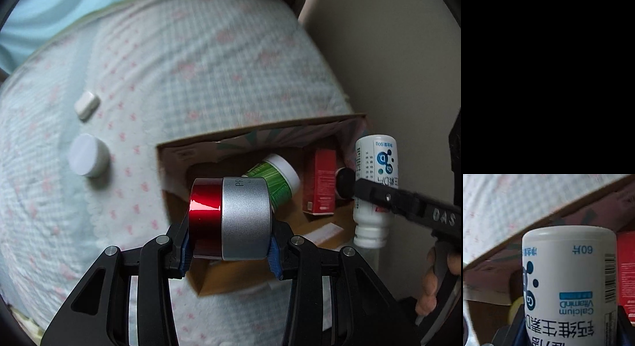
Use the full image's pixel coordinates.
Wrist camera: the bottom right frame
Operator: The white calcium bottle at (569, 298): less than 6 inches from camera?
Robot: Yes.
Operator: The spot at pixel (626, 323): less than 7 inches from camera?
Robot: Yes.
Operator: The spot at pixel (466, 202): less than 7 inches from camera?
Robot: No.
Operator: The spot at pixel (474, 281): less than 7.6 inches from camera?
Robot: No.
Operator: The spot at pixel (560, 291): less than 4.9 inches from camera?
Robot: Yes.
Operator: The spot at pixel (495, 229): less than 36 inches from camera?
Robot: Yes.
